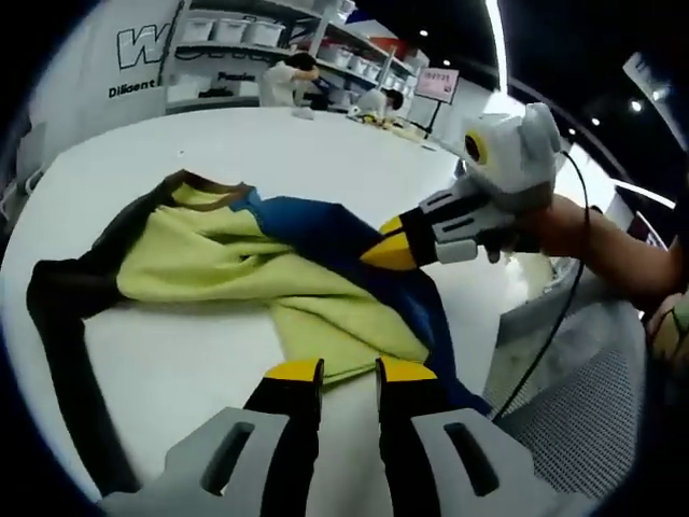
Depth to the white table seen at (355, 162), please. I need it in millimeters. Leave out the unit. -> 499
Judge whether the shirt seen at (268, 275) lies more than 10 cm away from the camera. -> yep
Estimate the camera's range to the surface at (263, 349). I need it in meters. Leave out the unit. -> 0.139
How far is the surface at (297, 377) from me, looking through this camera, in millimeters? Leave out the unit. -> 86
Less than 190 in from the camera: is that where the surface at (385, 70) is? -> yep
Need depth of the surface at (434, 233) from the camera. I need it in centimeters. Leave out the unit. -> 16.9
